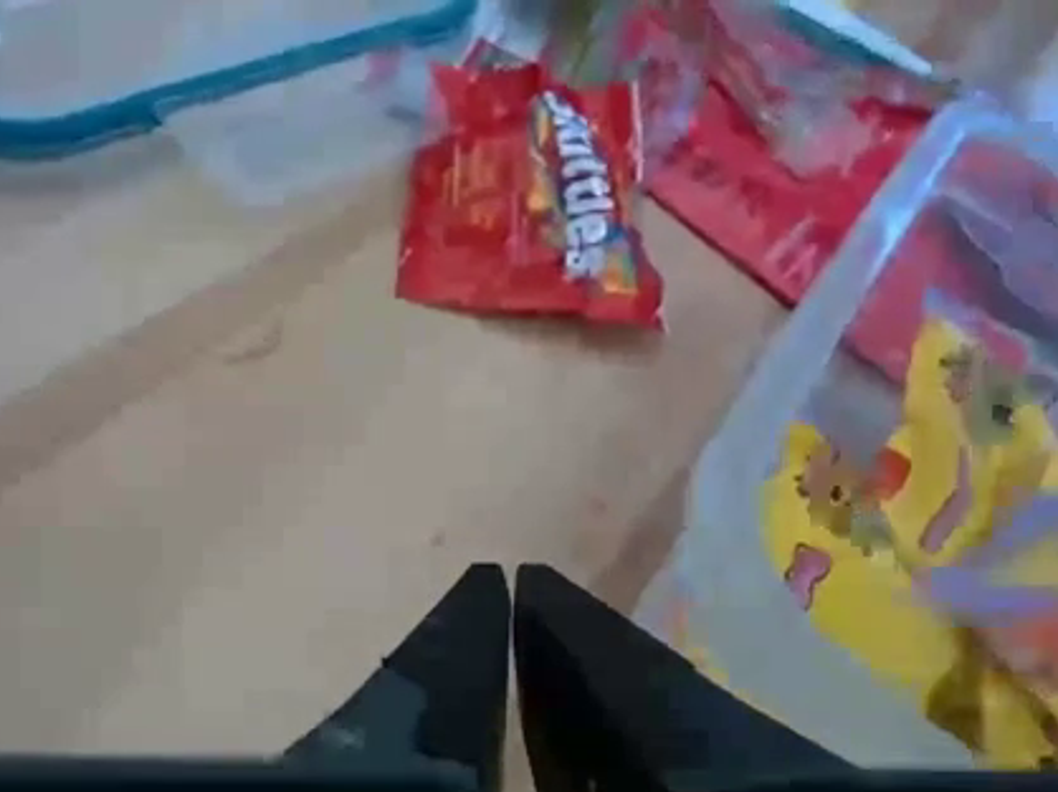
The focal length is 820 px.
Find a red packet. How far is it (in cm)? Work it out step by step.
Position in the image: (520, 241)
Edge pixels: (412, 182), (631, 199)
Span in the image = √((631 - 412)² + (199 - 182)²) = 220 px
Physical span ≈ 6.1 cm
Depth = focal length · physical span / span in the image = 820 · 6.1 / 220 = 22.7 cm
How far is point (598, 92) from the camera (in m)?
0.241
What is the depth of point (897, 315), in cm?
24.5
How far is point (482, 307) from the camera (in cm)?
21.4
